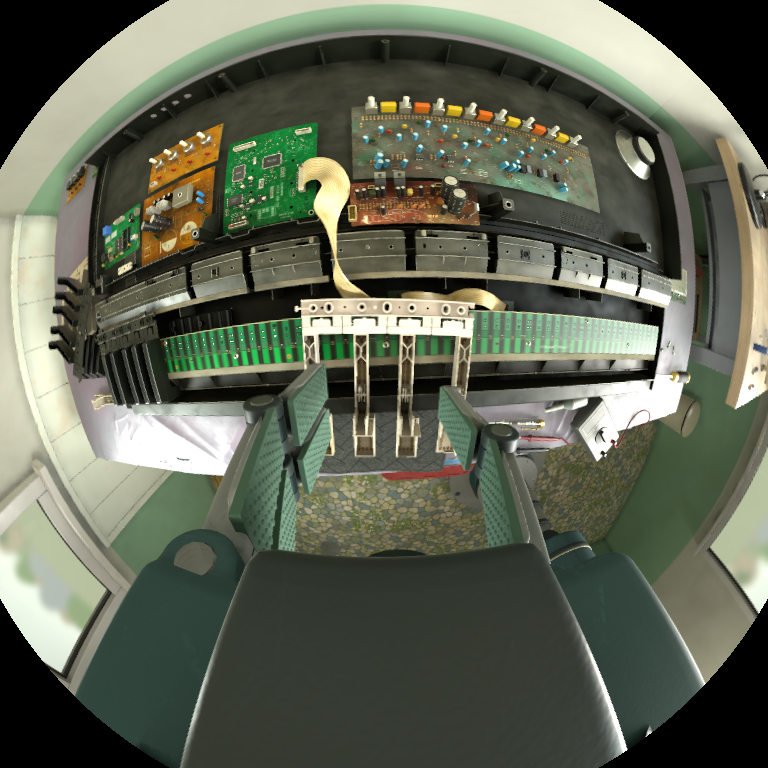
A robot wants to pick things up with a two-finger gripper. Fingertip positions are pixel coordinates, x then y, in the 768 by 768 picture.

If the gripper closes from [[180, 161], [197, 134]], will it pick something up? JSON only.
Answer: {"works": true}

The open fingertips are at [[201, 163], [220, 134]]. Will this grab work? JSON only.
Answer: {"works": false, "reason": "misses"}

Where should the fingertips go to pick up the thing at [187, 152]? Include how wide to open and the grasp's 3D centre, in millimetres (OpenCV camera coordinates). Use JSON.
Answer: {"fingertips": [[180, 159], [199, 136]], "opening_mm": 37, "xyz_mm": [-246, -299, 172]}

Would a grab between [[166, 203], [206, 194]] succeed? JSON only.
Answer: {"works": false, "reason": "blocked"}

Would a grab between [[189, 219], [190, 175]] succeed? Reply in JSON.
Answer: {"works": true}

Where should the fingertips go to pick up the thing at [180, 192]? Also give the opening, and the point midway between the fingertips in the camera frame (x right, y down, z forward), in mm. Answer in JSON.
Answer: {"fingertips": [[184, 223], [186, 175]], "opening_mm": 70, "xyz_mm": [-239, -223, 198]}

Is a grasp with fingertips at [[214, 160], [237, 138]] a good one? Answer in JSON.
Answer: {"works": false, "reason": "misses"}

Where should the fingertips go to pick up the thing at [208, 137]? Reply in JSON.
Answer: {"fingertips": [[197, 151], [217, 129]]}

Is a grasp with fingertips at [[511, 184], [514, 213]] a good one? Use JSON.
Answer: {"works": false, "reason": "misses"}

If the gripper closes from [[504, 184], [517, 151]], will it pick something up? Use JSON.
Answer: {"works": true}

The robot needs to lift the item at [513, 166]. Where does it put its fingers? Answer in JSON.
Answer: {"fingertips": [[511, 154], [517, 179]]}

